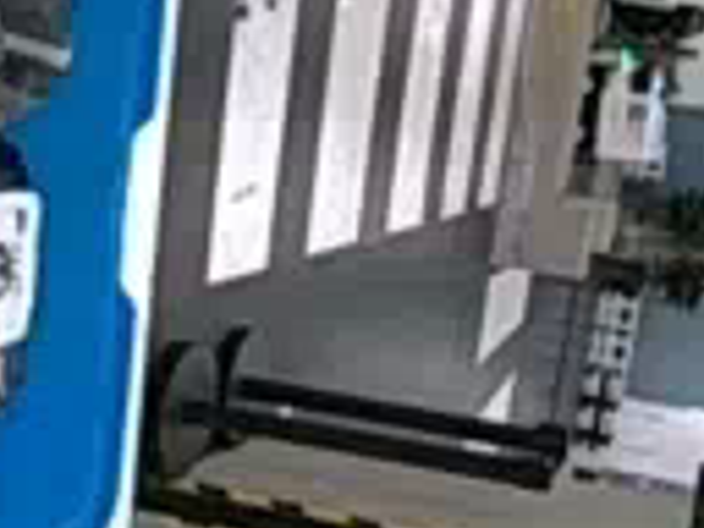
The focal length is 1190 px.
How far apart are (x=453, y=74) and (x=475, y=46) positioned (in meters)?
0.484

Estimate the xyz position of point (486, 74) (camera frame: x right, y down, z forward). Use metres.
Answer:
(0.649, -0.891, 5.734)

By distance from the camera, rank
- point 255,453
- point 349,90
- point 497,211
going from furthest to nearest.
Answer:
point 497,211
point 349,90
point 255,453

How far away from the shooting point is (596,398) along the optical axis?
1162.9 cm

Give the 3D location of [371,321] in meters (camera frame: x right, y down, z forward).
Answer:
(0.080, 0.225, 4.527)

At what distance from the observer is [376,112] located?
13.225 feet

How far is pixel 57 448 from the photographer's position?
1.873 ft

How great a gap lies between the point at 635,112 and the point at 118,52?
9700mm

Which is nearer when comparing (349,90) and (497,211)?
(349,90)

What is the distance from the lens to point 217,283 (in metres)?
2.955

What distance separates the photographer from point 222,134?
283.4cm

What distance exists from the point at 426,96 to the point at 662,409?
815.0 centimetres

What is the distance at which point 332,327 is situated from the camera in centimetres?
404.4

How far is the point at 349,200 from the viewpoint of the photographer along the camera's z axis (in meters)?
3.880

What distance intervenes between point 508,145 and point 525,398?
334.8 cm

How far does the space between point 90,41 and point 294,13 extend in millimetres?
2656

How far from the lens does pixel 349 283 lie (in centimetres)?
414.8

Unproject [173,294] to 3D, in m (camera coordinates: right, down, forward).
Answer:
(-0.398, 0.073, 2.724)

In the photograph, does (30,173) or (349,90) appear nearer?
(30,173)

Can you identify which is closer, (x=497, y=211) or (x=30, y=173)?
(x=30, y=173)

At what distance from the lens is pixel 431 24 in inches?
177.59

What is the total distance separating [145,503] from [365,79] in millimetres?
2155

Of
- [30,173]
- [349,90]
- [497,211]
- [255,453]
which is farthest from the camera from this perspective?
[497,211]
